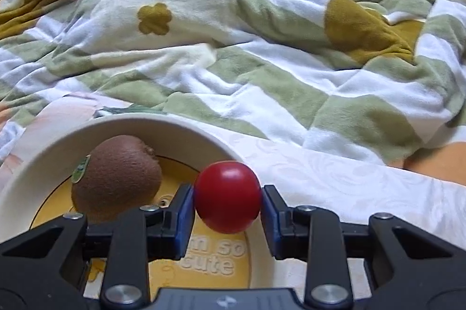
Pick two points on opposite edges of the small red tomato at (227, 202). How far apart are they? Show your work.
Real size ~ 2.8 cm
Edges: (227, 161), (227, 233)
Apparent size = 233 - 161 = 72 px
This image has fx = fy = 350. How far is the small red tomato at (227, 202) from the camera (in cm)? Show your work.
Depth = focal length * real size / apparent size = 350 * 2.8 / 72 = 13.6 cm
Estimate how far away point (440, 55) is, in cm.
44.2
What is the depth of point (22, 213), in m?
0.21
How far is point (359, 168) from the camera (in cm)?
24.5
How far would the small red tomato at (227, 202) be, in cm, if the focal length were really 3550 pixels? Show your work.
Depth = focal length * real size / apparent size = 3550 * 2.8 / 72 = 138.1 cm
